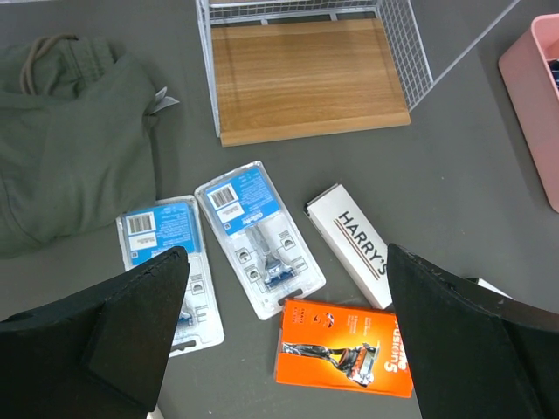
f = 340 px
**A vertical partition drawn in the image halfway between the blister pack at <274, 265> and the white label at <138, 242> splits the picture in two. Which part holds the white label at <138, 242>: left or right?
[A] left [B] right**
A

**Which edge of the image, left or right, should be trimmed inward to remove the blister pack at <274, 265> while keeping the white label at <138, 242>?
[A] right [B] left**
A

